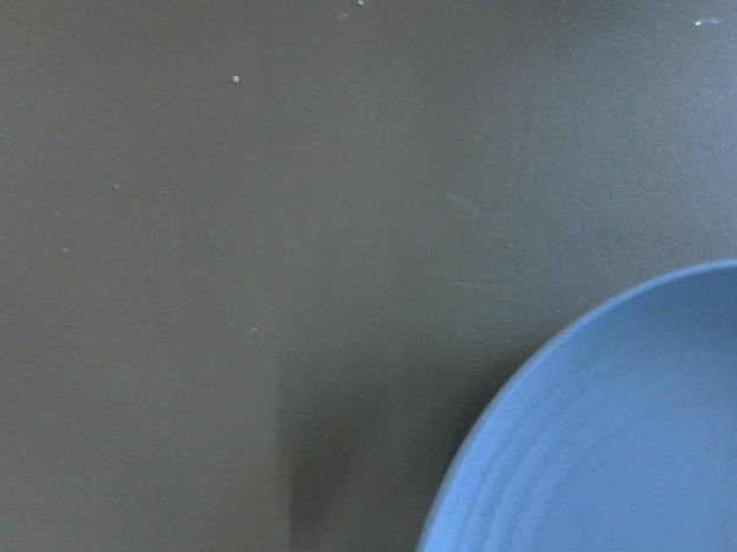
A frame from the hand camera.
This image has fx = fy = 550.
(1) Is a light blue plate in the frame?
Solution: Yes
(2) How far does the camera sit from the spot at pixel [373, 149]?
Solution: 7.3 inches
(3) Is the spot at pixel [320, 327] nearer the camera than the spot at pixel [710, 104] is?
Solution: Yes
